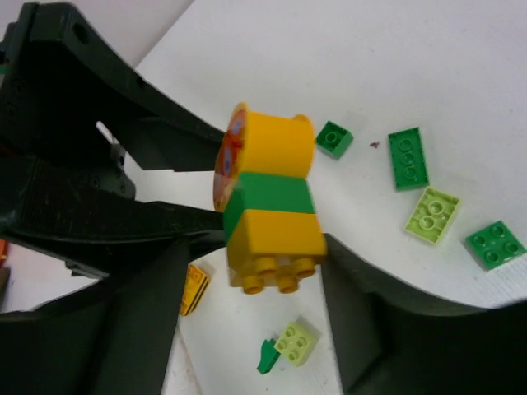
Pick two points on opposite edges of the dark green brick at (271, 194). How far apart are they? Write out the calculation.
Real size: about 4.0 cm
Edges: (224, 210), (307, 183)
Size in pixels = sqrt((307 - 224)^2 + (210 - 183)^2) = 87 px
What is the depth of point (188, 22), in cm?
62.9
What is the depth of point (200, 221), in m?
0.153
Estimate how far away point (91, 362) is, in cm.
6.7
